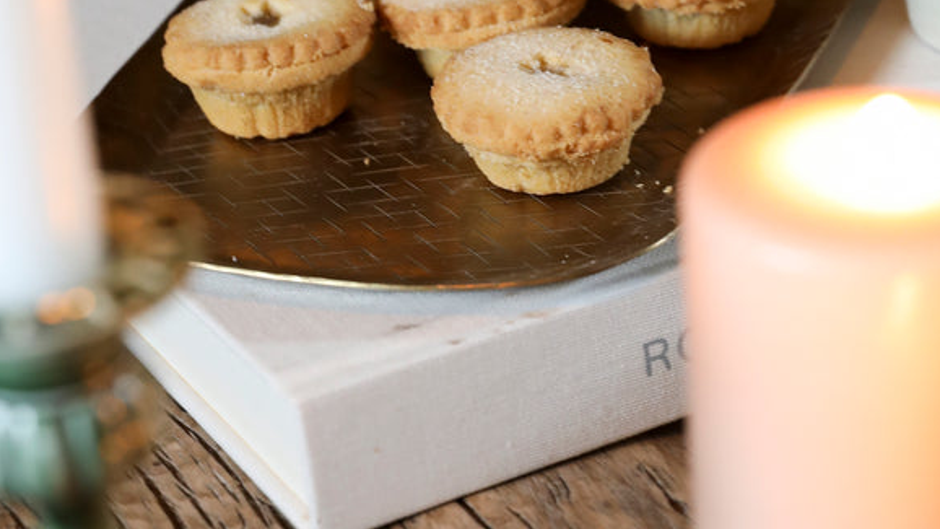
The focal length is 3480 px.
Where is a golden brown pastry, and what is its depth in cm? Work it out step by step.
Location: (548, 106)
Edges: (436, 113), (659, 98)
Size in the image = √((659 - 436)² + (113 - 98)²) = 224 px
True size ≈ 5.7 cm
Depth = focal length × true size / size in the image = 3480 × 5.7 / 224 = 88.6 cm
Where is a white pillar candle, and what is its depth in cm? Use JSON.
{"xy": [859, 461], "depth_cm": 66.5}
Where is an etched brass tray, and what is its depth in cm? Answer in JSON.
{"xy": [431, 181], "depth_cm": 90.7}
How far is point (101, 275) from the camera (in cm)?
65.1
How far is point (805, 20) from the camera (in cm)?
96.7
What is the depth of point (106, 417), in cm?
65.6
